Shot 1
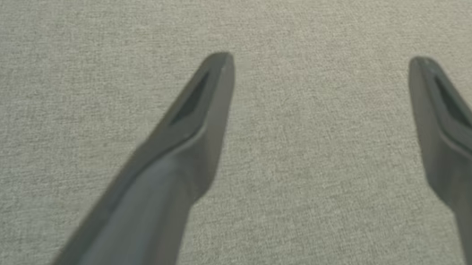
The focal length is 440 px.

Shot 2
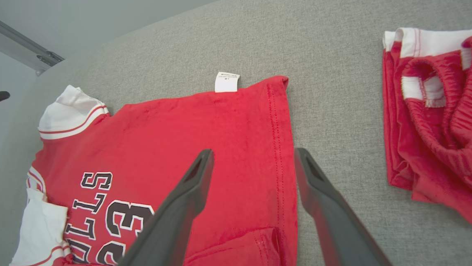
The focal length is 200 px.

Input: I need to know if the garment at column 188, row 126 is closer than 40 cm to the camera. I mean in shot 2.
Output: yes
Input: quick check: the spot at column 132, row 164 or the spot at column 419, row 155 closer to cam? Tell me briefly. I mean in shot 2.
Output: The spot at column 419, row 155, I think.
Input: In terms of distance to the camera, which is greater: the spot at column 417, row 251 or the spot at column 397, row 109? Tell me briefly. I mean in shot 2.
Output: The more distant is the spot at column 397, row 109.
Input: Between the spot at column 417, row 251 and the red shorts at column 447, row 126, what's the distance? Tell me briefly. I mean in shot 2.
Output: Roughly 9.2 cm.
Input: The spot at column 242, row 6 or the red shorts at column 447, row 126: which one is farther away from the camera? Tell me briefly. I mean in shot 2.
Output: The spot at column 242, row 6 is the farther one.
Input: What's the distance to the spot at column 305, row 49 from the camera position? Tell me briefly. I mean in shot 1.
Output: Looks like 32.0 cm.
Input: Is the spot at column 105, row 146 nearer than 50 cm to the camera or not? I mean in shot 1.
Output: yes
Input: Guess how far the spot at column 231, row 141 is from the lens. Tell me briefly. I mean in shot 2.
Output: Estimated at 21.6 cm.
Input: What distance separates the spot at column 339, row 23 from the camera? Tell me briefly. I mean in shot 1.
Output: It's roughly 34.4 cm from the lens.
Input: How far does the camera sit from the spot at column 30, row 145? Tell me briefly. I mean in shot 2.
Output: It's roughly 39.8 cm from the lens.
